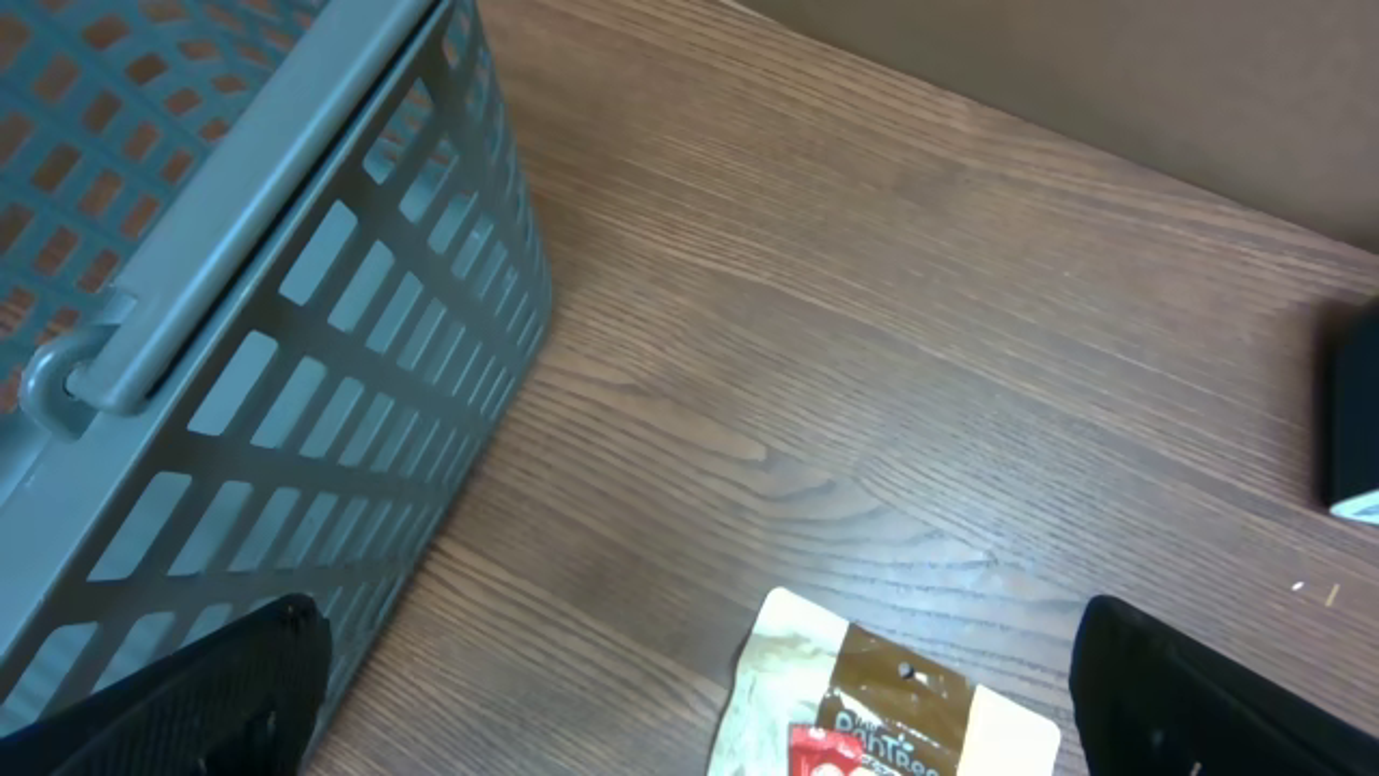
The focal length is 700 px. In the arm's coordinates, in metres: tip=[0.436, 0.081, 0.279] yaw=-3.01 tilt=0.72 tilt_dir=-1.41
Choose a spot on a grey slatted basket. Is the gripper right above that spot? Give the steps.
Grey slatted basket: at (257, 281)
Spot straight below the gripper: (701, 596)
Offset right in the image ≈ -0.093 m
Offset up in the image ≈ 0.068 m
Image right, in the arm's axes = (cos(yaw), sin(yaw)) = (cos(-3.01), sin(-3.01)) = (-0.991, -0.131)
Image up, in the arm's axes = (-sin(yaw), cos(yaw)) = (0.131, -0.991)
Move = offset right × image right + offset up × image up = -0.093 × (-0.991, -0.131) + 0.068 × (0.131, -0.991) = (0.101, -0.055) m
Target = tip + move = (0.436, 0.081) + (0.101, -0.055) = (0.537, 0.026) m
Length of the move = √(0.101² + (-0.055)²) = 0.115 m
Lined up (within 0.02 m)? 0.115 ≥ 0.02, so no
